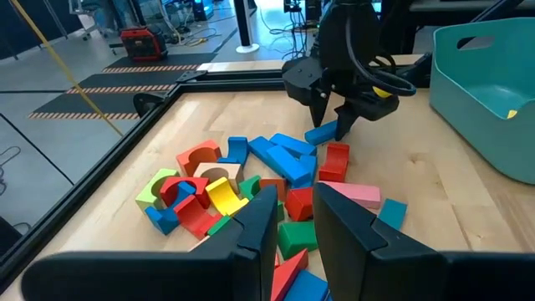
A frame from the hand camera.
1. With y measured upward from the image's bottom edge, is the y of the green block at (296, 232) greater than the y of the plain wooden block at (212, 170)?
No
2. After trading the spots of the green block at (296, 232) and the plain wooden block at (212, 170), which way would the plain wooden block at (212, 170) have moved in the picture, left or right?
Right
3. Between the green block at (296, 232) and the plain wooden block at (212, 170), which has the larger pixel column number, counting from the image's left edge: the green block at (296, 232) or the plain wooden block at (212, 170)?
The green block
